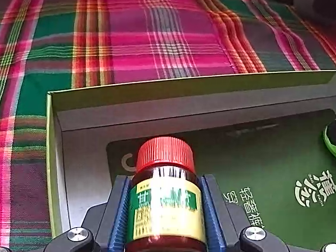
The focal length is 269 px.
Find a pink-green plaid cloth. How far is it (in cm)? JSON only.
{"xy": [142, 27], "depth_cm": 22.6}
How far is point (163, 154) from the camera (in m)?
0.111
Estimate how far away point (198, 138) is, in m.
0.165
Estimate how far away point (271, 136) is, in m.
0.175
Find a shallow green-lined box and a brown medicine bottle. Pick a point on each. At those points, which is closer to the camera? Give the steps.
Shallow green-lined box: at (198, 98), depth ≈ 15.9 cm
Brown medicine bottle: at (167, 205), depth ≈ 9.0 cm
Comparison: 9.0 < 15.9
Closer to the camera: brown medicine bottle
